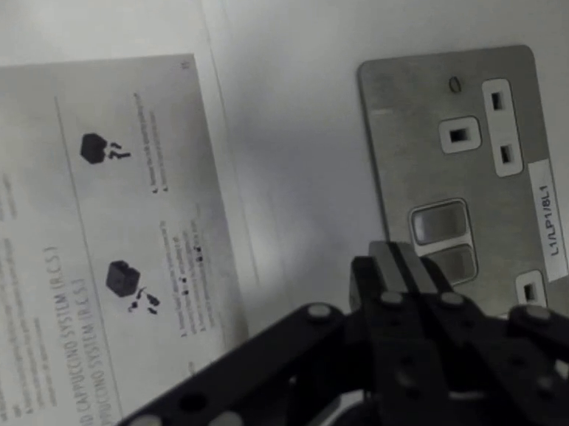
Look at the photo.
Operator: depth from camera for the spot at (55, 82)
Use metres.
Robot: 0.149
Operator: Which is further into the scene, the spot at (80, 310) or the spot at (438, 132)?
Robot: spot at (438, 132)
Operator: What is the depth value of the spot at (53, 271) in metres?
Robot: 0.147
